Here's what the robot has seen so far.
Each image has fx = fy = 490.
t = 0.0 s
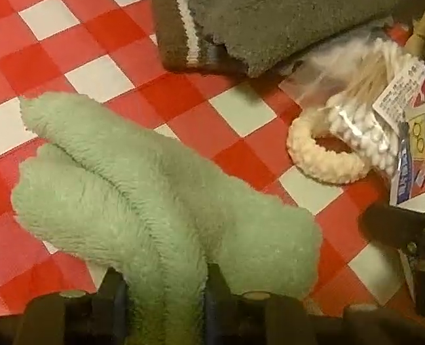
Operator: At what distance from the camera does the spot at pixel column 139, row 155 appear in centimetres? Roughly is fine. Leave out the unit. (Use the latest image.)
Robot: 14
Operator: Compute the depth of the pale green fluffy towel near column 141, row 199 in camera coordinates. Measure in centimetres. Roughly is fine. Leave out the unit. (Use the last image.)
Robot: 13
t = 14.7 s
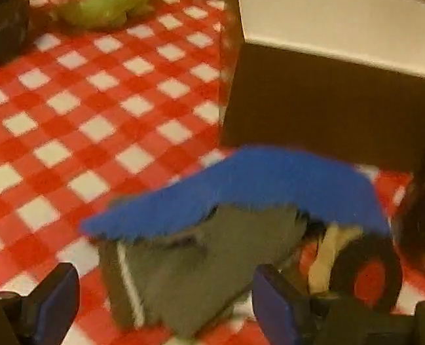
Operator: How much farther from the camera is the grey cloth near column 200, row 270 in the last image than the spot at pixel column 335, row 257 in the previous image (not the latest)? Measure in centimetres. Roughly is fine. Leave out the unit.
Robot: 8
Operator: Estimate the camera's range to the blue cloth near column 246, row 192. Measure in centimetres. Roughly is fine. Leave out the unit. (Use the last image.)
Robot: 36
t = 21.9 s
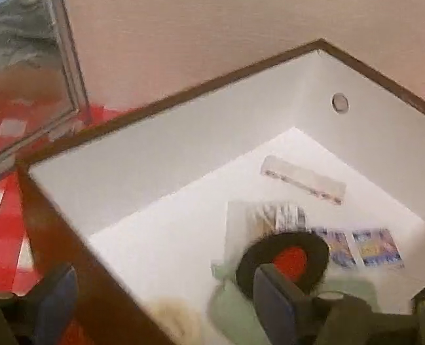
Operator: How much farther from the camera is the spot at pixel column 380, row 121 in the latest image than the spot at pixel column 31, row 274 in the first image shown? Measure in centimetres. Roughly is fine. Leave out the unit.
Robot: 29
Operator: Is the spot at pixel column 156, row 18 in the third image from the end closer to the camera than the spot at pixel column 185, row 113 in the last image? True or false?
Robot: true
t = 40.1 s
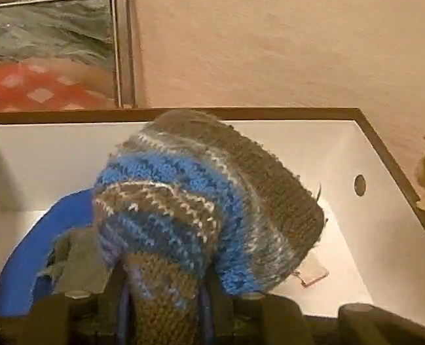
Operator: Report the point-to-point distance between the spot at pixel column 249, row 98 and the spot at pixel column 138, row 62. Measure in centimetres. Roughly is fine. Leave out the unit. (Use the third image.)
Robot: 14
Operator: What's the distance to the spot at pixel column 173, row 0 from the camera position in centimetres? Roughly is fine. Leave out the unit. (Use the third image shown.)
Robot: 48
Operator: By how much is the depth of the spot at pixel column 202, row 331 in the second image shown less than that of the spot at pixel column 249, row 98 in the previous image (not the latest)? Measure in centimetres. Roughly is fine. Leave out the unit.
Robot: 12
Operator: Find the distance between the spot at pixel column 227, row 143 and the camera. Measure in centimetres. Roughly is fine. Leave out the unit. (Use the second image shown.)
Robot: 47
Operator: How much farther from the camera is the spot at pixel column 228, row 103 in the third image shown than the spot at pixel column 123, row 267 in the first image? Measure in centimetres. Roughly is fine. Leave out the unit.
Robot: 30
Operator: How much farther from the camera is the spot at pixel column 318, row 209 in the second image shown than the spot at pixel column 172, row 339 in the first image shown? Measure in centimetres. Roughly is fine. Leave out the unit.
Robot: 24
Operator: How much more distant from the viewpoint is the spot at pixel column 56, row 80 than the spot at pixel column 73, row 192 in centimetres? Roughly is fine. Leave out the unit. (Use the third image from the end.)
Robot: 11
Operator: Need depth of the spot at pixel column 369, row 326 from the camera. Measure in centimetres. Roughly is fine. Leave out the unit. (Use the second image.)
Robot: 9
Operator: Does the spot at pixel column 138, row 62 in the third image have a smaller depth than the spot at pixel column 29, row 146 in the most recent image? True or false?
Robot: false
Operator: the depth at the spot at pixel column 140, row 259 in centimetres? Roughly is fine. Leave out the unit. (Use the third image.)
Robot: 39
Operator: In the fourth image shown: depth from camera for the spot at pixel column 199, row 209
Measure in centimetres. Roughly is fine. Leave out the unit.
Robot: 14
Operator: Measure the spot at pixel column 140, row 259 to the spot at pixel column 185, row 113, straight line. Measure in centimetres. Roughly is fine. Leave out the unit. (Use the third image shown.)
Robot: 12
